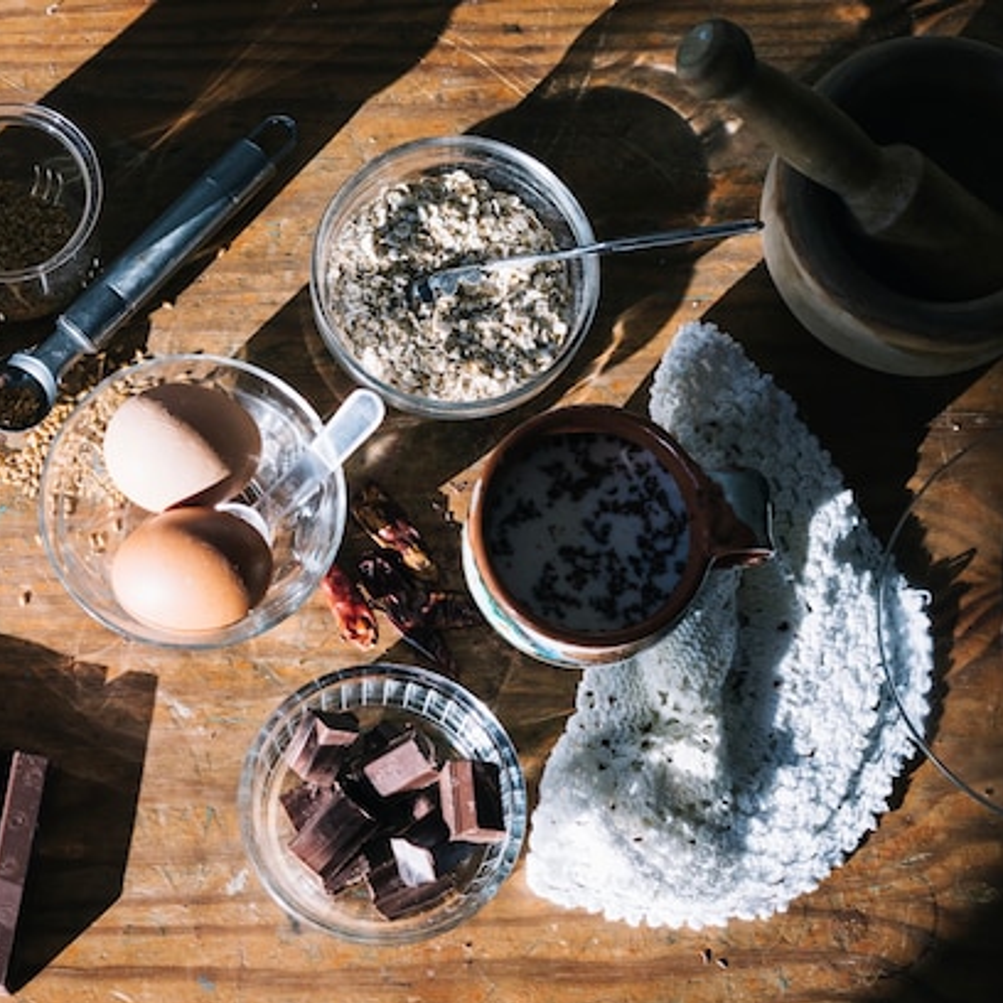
Input: Give an estimate of the distance between the spot at (259,340) and the white crocheted doily at (738,694). Roughly is fine. Answer in a sentence.
Output: The Euclidean distance from the spot at (259,340) to the white crocheted doily at (738,694) measures 22 cm.
Input: depth of the metal spoon in bowl at (566,254)
Roughly is fine. Answer in a sentence.
Output: The metal spoon in bowl at (566,254) lies at roughly 73 cm from the camera.
Input: Estimate the camera's range to the glass bowl with eggs at (188,502). Roughly is fine. Answer in a sentence.
Output: In camera coordinates, the glass bowl with eggs at (188,502) has a depth of 71 cm.
Input: distance camera the white crocheted doily at (738,694)
Roughly is fine. Answer in a sentence.
Output: The white crocheted doily at (738,694) has a depth from the camera of 75 cm.
Input: Guess how far the glass mixing bowl at (114,517) is from the lens. Roughly is fine. Answer in a sentence.
Output: The z-distance from the camera to the glass mixing bowl at (114,517) is 76 cm.
Input: The spot at (259,340): more than 100 cm from the lens or not? Return a boolean.
Output: False
Input: From where this photo was taken, how far away is the spot at (569,910)? Roughly is fine. Answer in a sentence.
Output: The picture puts the spot at (569,910) at a depth of 75 cm.
Input: distance camera the spot at (202,758)
Roughly is fine. Answer in a sentence.
Output: From the look of it, the spot at (202,758) is 76 cm from the camera.
